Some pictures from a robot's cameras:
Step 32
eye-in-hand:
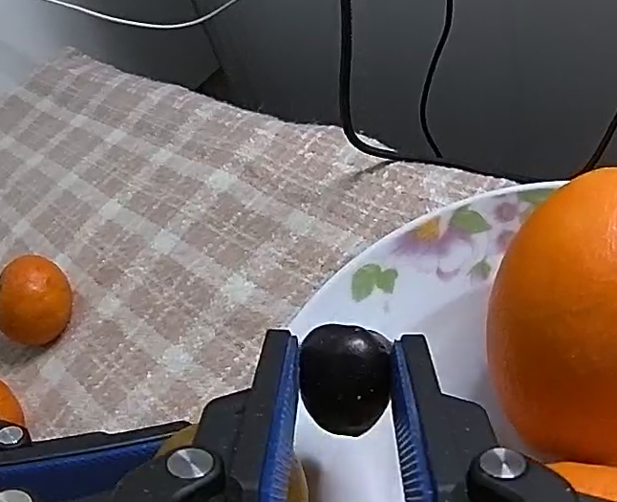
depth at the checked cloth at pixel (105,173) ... 30.5 centimetres
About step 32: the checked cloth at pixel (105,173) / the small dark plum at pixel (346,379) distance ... 23.0 centimetres
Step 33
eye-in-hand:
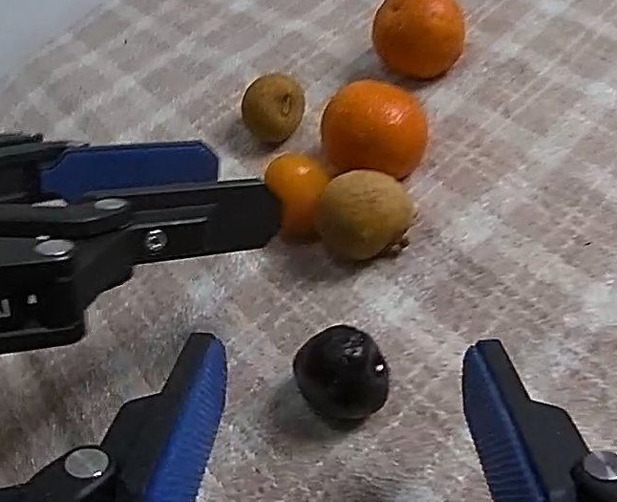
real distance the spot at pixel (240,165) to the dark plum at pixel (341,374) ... 11.2 centimetres
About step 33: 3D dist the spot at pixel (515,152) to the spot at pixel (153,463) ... 16.3 centimetres
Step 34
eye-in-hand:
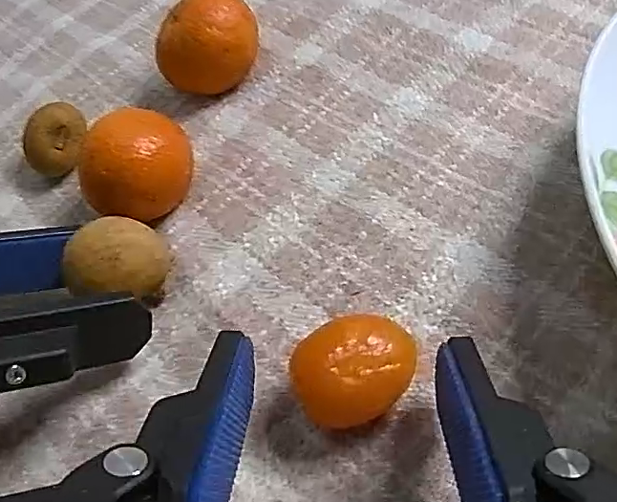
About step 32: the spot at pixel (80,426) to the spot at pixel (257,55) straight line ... 38.5 centimetres
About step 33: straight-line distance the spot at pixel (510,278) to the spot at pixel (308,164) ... 7.4 centimetres
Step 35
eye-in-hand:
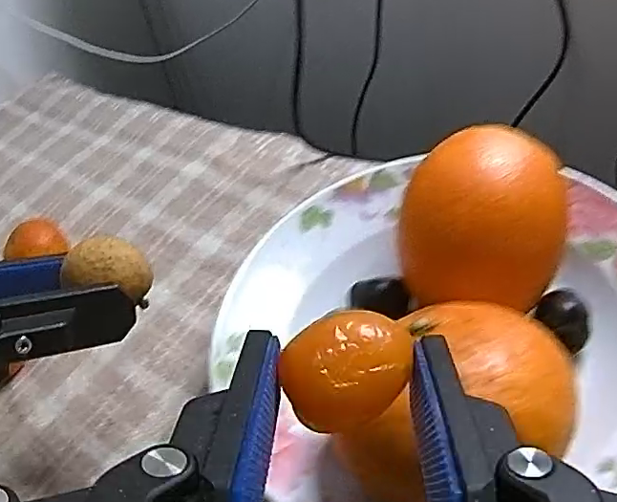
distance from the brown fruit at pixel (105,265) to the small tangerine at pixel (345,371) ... 9.8 centimetres
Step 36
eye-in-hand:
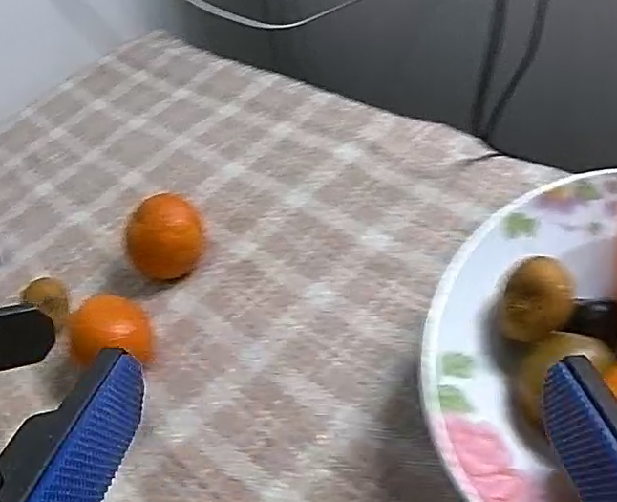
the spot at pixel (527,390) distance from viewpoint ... 17.8 centimetres
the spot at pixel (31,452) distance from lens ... 8.1 centimetres
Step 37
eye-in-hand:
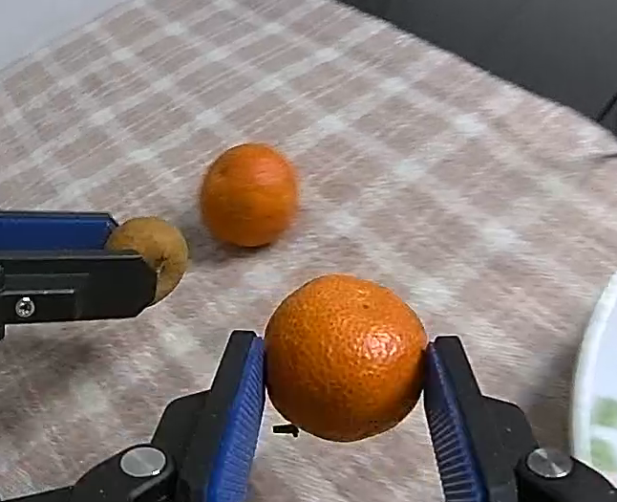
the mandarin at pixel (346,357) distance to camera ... 11.2 centimetres
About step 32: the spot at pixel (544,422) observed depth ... 12.7 centimetres
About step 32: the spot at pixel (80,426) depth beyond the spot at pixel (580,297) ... 9.6 centimetres
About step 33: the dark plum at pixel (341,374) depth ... 14.2 centimetres
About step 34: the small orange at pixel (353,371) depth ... 12.0 centimetres
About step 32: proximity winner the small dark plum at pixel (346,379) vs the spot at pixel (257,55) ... the small dark plum at pixel (346,379)
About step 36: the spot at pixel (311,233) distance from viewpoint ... 27.4 centimetres
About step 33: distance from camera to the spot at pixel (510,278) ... 16.9 centimetres
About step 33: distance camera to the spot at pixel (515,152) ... 19.5 centimetres
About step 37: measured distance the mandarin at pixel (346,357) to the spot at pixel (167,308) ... 11.8 centimetres
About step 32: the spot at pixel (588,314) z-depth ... 11.5 centimetres
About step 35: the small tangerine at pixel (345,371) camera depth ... 11.2 centimetres
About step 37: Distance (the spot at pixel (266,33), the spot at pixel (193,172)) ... 11.8 centimetres
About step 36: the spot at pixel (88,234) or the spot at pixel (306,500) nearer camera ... the spot at pixel (306,500)
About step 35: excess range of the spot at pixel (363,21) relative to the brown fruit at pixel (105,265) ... 23.9 centimetres
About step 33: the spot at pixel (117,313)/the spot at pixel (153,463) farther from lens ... the spot at pixel (117,313)
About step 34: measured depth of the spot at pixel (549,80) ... 17.6 centimetres
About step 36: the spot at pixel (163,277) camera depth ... 26.5 centimetres
